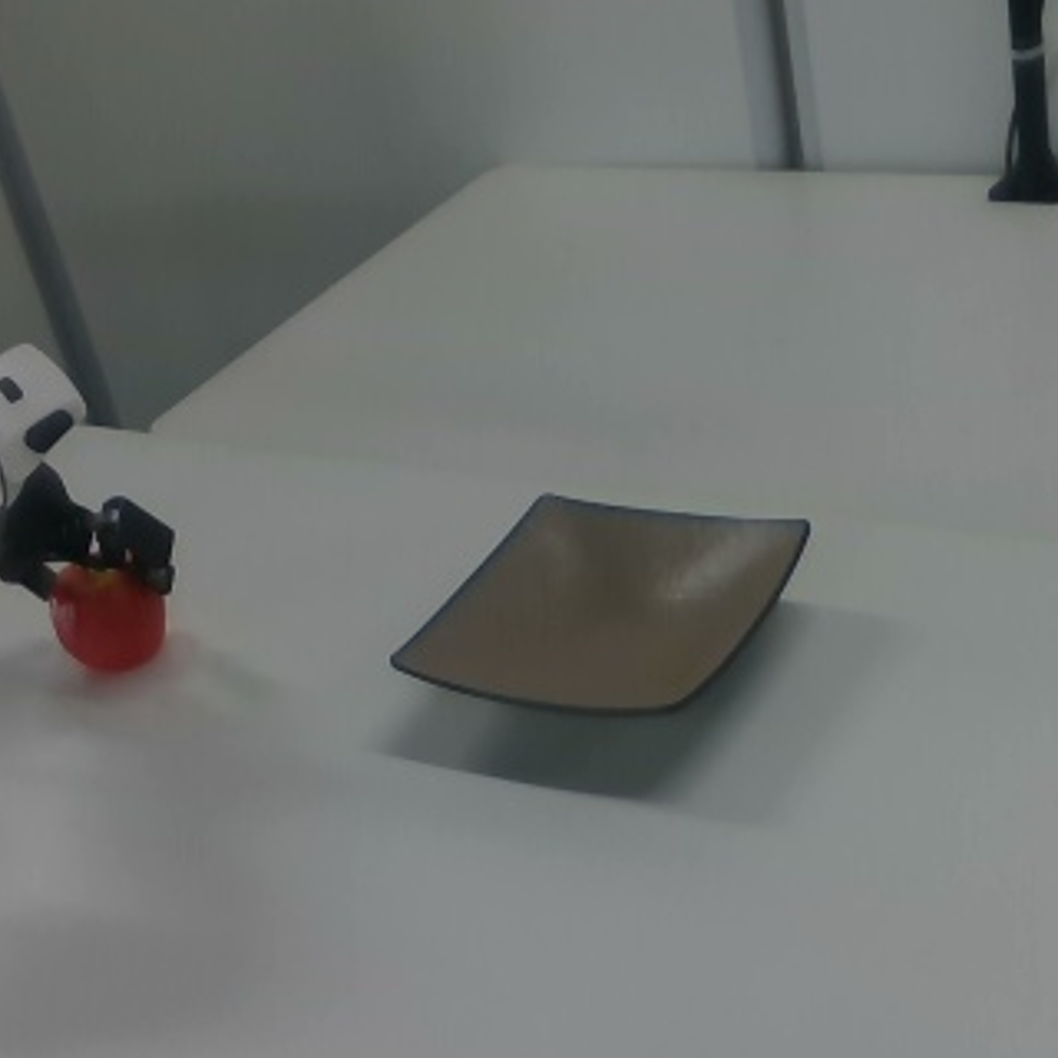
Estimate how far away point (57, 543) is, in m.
1.32
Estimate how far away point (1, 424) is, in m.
1.22
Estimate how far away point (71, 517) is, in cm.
130.1
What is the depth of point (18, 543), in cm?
127.4
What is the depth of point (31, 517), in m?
1.27
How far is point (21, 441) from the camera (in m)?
1.22
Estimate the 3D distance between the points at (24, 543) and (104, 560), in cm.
6.8
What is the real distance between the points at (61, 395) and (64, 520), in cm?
9.9
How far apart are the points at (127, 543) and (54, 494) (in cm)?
5.7
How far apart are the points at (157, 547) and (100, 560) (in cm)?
3.7
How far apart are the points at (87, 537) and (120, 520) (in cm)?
2.9
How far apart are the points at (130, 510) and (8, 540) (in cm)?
8.3
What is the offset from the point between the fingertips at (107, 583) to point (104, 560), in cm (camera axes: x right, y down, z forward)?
1.7, -1.5, -7.5
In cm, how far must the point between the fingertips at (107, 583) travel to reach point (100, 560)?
7.9
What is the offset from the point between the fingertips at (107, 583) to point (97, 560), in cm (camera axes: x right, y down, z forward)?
1.3, -1.5, -7.7
